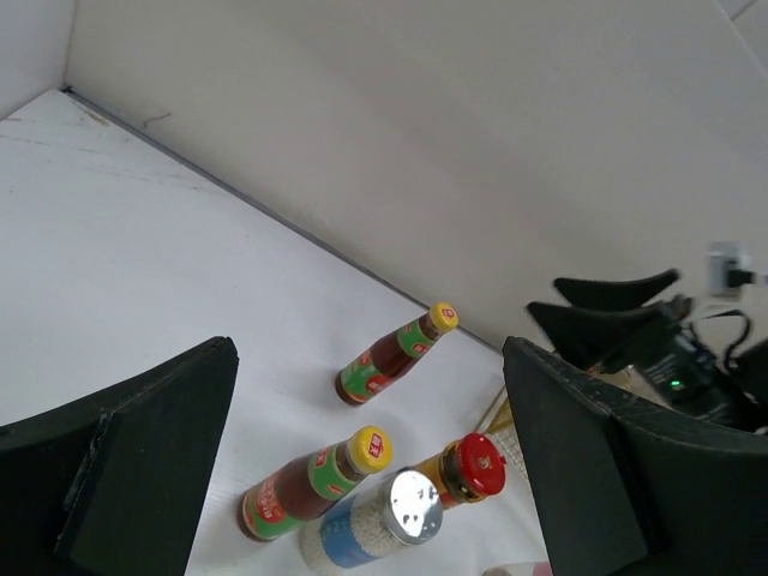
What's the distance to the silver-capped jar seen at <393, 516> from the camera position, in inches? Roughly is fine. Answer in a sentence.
The range from the camera to the silver-capped jar seen at <393, 516> is 15 inches.

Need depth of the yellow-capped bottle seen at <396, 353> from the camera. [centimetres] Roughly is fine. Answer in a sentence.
In camera coordinates, the yellow-capped bottle seen at <396, 353> has a depth of 53 centimetres.

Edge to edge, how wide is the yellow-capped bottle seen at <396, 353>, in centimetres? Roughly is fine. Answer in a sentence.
In reality, the yellow-capped bottle seen at <396, 353> is 5 centimetres wide.

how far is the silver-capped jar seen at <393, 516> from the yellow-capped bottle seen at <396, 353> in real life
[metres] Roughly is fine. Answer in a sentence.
The yellow-capped bottle seen at <396, 353> and the silver-capped jar seen at <393, 516> sit about 0.19 metres from each other.

